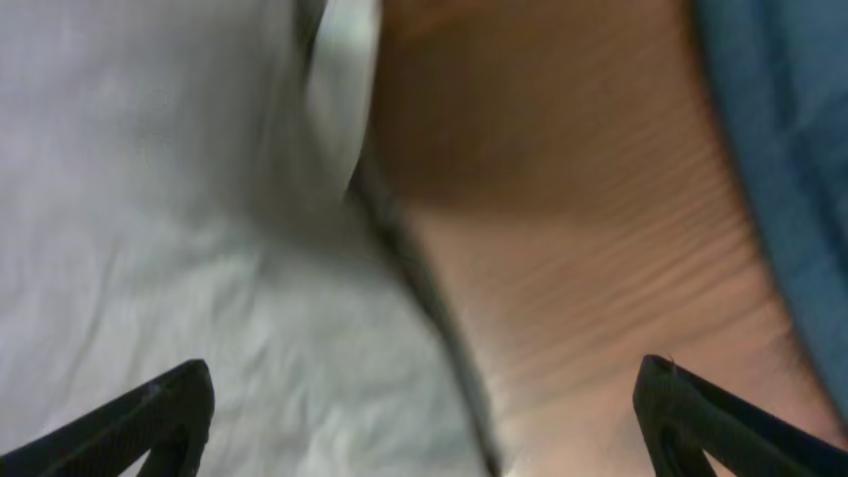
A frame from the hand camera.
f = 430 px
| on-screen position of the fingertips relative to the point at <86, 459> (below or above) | Above |
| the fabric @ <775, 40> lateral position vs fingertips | Right by 13.6 centimetres |
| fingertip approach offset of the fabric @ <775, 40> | 10.9 centimetres |
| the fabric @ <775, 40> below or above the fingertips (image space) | Above |
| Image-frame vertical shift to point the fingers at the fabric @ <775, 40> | Up |
